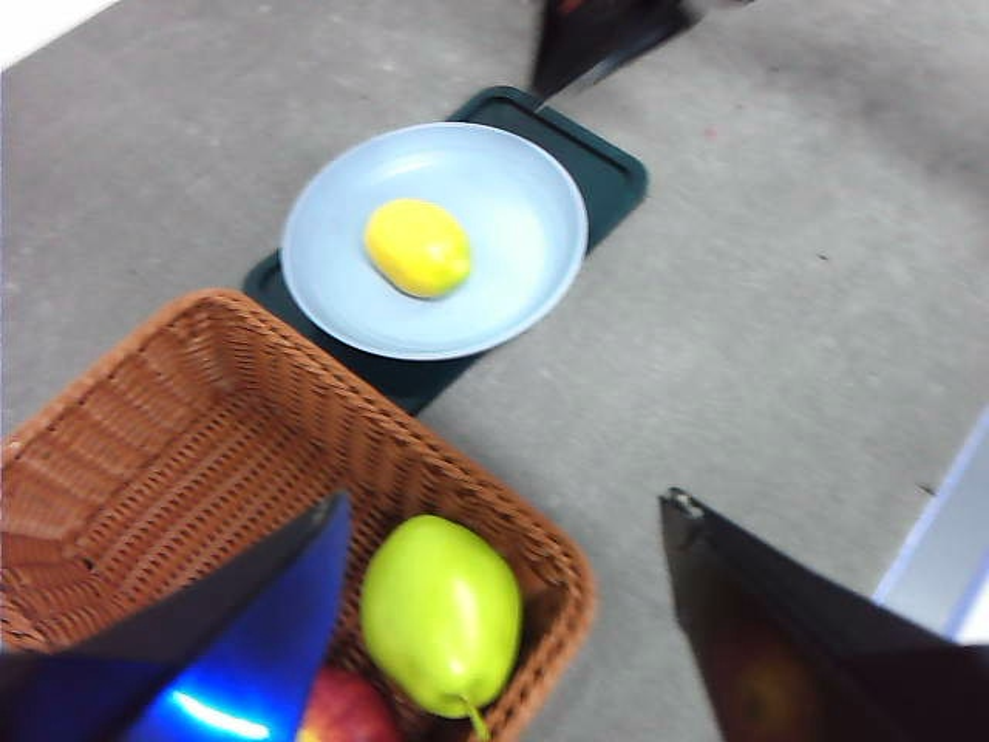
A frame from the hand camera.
1. how wide the yellow lemon is? Tell me briefly.
6.9 cm
2. closest to cam between the red apple and the yellow lemon? Answer in a sentence.
The red apple is the nearer one.
3. how far is the blue plate near column 526, row 232 from the red apple near column 348, row 713 in real life
Answer in a sentence.
They're about 45.1 cm apart.
4. If I'm looking through this camera, how far away is the brown wicker basket? Tell me briefly.
Roughly 42.5 cm from the viewpoint.
5. How far is the yellow lemon near column 414, row 249 to the black tray near column 611, row 155? Answer in a sentence.
I get 18.0 cm.
